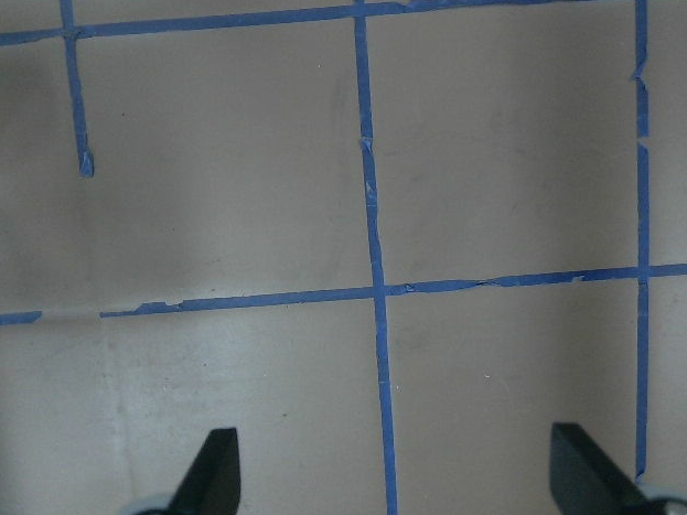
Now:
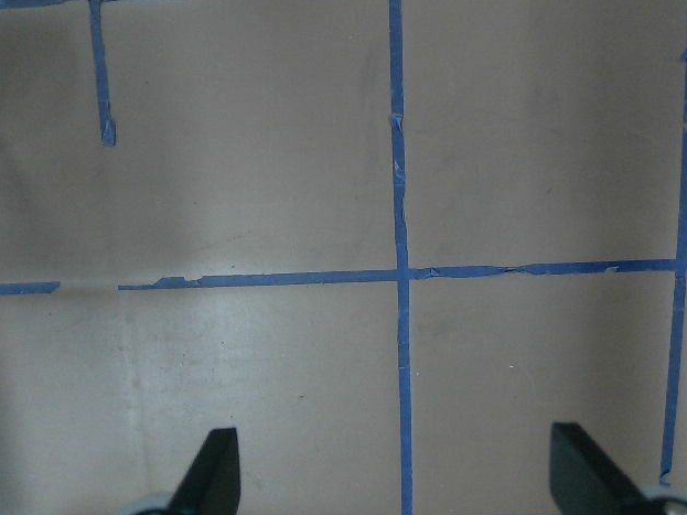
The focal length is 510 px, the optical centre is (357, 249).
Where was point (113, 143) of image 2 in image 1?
[91, 174]
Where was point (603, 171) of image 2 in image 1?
[565, 185]
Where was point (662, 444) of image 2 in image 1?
[635, 446]
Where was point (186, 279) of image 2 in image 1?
[168, 304]
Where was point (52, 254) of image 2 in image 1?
[33, 284]
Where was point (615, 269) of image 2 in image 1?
[581, 278]
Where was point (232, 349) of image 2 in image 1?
[214, 370]
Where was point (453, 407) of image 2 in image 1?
[433, 418]
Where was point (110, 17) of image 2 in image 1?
[85, 52]
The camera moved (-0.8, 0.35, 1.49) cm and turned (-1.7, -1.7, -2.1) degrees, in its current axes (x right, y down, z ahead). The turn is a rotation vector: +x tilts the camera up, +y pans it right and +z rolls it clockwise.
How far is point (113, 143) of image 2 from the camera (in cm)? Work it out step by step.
Same point in image 1: (91, 174)
Lens distortion: small
Corrected for the turn = (91, 174) rotated by (1.7, 1.7, 2.1) degrees = (112, 150)
Disparity in y = 150 - 143 = 7 px, too small to triangulate
Depth by eye ~ 43.0 cm
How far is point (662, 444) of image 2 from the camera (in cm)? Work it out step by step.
Same point in image 1: (635, 446)
Lens distortion: small
Corrected for the turn = (635, 446) rotated by (1.7, 1.7, 2.1) degrees = (644, 442)
Disparity in x = 644 - 662 = -18 px
Pixels from centre = 644 - 357 = 287 px
Depth = (focal length * move right - pixels from centre * move ahead) / disparity = (510 * (-0.8) - 287 * 1.49) / (-18) = (-408 - 427.63) / (-18) = -835.63 / (-18) = 46.4 cm
